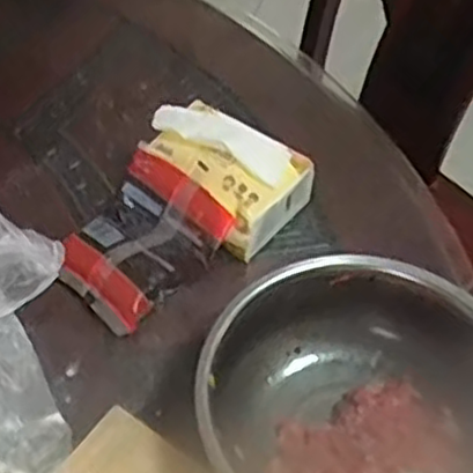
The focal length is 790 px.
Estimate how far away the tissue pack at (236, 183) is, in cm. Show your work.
Edges: (188, 105), (288, 222)
True size ≈ 14.1 cm
Apparent size = √((288 - 188)² + (222 - 105)²) = 154 px
Depth = focal length × true size / apparent size = 790 × 14.1 / 154 = 72.3 cm
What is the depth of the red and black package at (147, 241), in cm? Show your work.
Edges: (193, 181), (91, 310)
True size ≈ 14.5 cm
Apparent size = √((193 - 91)² + (310 - 181)²) = 164 px
Depth = focal length × true size / apparent size = 790 × 14.5 / 164 = 69.8 cm
